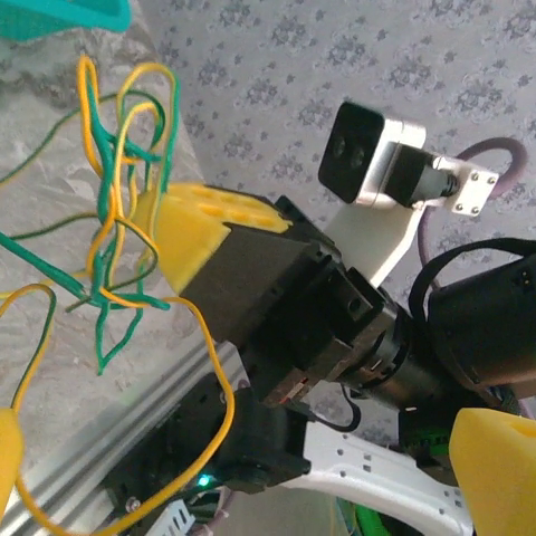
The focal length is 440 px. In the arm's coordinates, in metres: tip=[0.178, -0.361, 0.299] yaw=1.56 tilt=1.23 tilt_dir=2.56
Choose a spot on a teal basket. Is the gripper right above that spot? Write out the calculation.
Teal basket: pixel (13, 19)
Spot straight below the gripper: left of the image
Gap right in the image ≈ -0.001 m
Gap up in the image ≈ 0.311 m
Image right, in the arm's axes = (cos(yaw), sin(yaw)) = (cos(1.56), sin(1.56)) = (0.011, 1.000)
Image up, in the arm's axes = (-sin(yaw), cos(yaw)) = (-1.000, 0.011)
Move = gap right × image right + gap up × image up = -0.001 × (0.011, 1.000) + 0.311 × (-1.000, 0.011) = (-0.311, 0.002) m
New position = tip + move = (0.178, -0.361) + (-0.311, 0.002) = (-0.133, -0.359) m
Distance to move = √((-0.311)² + 0.002²) = 0.311 m
Lined up (within 0.02 m)? 0.311 ≥ 0.02, so no
